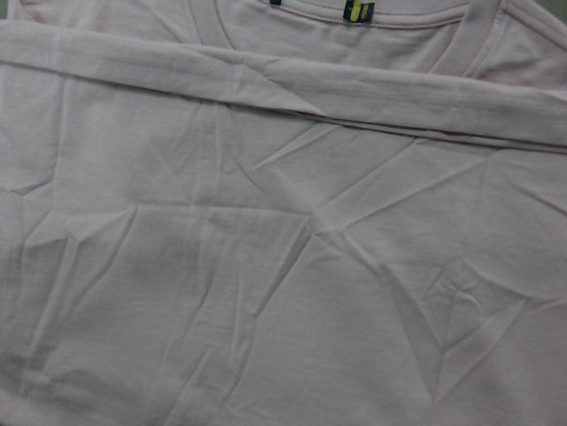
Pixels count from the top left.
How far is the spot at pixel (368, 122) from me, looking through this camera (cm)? 23.9
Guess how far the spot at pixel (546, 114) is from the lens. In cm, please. 21.8
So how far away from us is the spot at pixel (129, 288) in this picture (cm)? 27.2
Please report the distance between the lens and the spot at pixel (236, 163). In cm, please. 25.8
